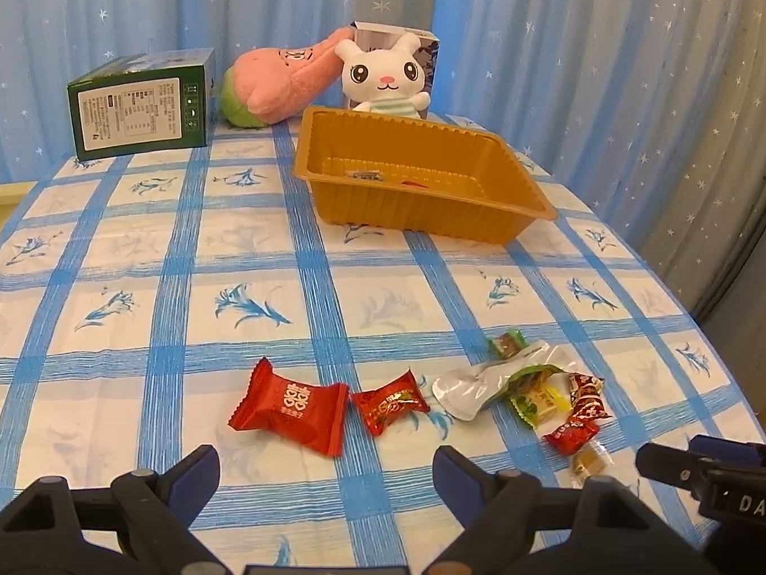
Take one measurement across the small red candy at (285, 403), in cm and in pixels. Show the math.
Physical size: about 6.0 cm
Edges: (247, 393), (343, 419)
Size in the image = sqrt((343 - 247)^2 + (419 - 393)^2) = 99 px
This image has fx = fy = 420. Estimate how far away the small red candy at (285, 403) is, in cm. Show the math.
Distance = focal length * physical size / size in the image = 420 * 6.0 / 99 = 25.5 cm
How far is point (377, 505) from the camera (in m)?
0.228
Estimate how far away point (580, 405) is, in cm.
27.6
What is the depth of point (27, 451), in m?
0.220
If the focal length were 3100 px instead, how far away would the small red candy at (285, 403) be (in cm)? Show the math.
Distance = focal length * physical size / size in the image = 3100 * 6.0 / 99 = 187.9 cm
